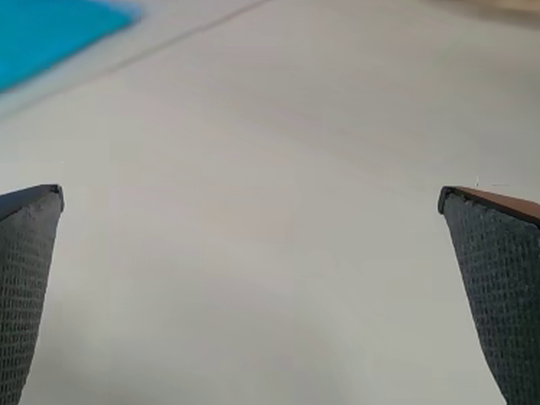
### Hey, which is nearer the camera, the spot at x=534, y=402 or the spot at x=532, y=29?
The nearer one is the spot at x=534, y=402.

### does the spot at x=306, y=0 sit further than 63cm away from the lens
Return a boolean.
false

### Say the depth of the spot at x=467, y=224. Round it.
10cm, roughly.

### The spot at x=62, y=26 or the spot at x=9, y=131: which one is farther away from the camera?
The spot at x=62, y=26 is further.

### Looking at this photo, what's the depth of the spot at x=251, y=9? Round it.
Around 36cm.

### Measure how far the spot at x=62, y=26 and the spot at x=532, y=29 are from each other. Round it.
The distance is about 31cm.

